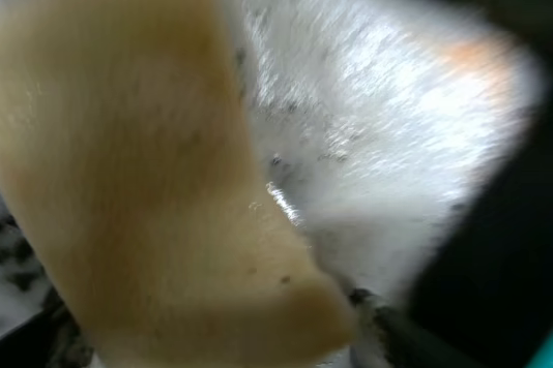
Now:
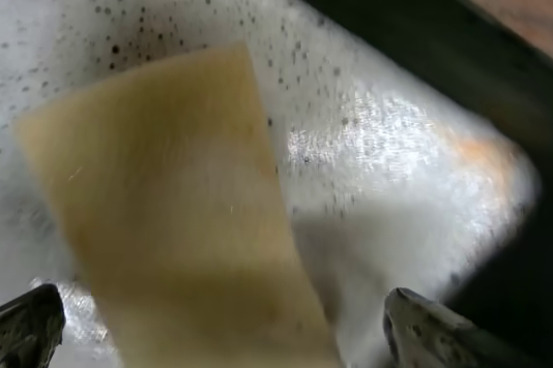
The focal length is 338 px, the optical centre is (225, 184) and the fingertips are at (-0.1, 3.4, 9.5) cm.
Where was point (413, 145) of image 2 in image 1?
[395, 61]
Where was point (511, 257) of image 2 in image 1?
[522, 170]
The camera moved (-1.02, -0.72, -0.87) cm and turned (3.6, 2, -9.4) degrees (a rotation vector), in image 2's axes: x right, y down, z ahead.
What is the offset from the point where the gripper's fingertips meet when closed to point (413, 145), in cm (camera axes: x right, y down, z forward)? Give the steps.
Same point in image 1: (395, 61)
Lens distortion: small
With the camera's turn undone = (395, 61) rotated by (-3.6, -2, 9.4) degrees = (393, 114)
Parallax in y = 114 − 145 = -31 px
Pixels from centre = 114 − 184 = -70 px
Depth = (focal length × move down − pixels from centre × move ahead) / parallax = (338 × (-0.72) − (-70) × (-0.87)) / (-31) = (-243.36 − 60.9) / (-31) = -304.26 / (-31) = 9.8 cm
Right of the camera = (x − centre x) × depth / focal length = (413 − 225) × 9.8 / 338 = 5.5 cm
Down from the camera = (y − centre y) × depth / focal length = (145 − 184) × 9.8 / 338 = -1.1 cm
Offset = (right, down, depth) − fingertips = (5.5, -1.1, 9.8) − (-0.1, 3.4, 9.5) = (5.6, -4.5, 0.3) cm
Would the fingertips close on that exact spot? no
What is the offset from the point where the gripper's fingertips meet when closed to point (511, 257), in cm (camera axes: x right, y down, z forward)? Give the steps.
Same point in image 1: (522, 170)
Lens distortion: small, but there's too little parallax to triangulate reliably
Depth ≈ 9.1 cm
Right of the camera = (x − centre x) × depth / focal length = (511 − 225) × 9.1 / 338 = 7.7 cm
Down from the camera = (y − centre y) × depth / focal length = (257 − 184) × 9.1 / 338 = 2.0 cm
Offset = (right, down, depth) − fingertips = (7.7, 2.0, 9.1) − (-0.1, 3.4, 9.5) = (7.8, -1.4, -0.4) cm
Would the fingertips close on that exact spot? no
